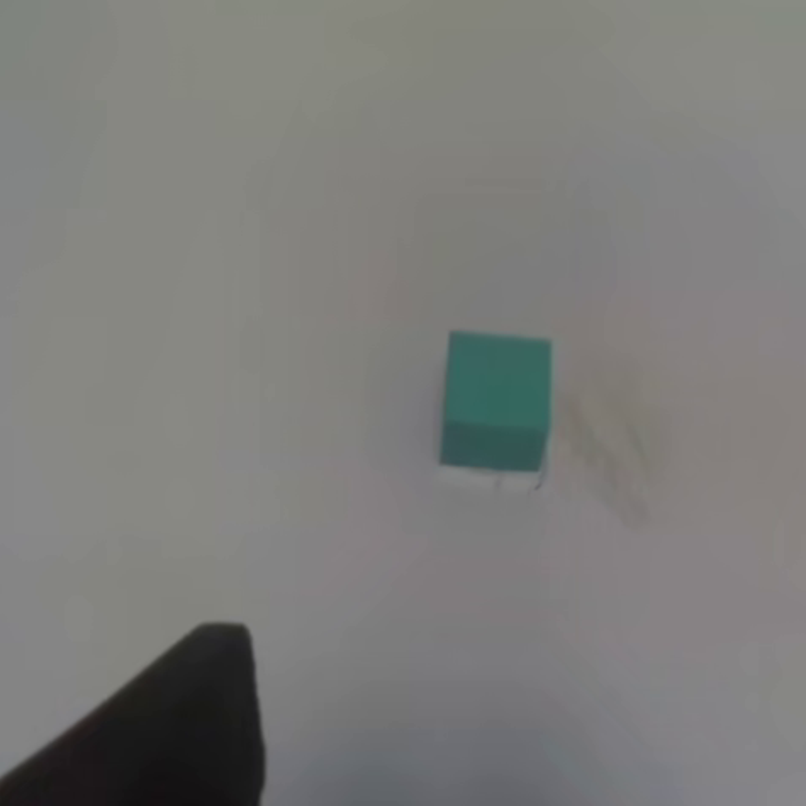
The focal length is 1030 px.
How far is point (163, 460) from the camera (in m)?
0.406
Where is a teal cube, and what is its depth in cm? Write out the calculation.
Position in the image: (496, 403)
Opposite edges: (445, 399), (550, 406)
Apparent size = √((550 - 445)² + (406 - 399)²) = 105 px
Actual size ≈ 3.9 cm
Depth = focal length × actual size / apparent size = 1030 × 3.9 / 105 = 38.3 cm
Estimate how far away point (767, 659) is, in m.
0.403
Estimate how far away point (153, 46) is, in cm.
51.4
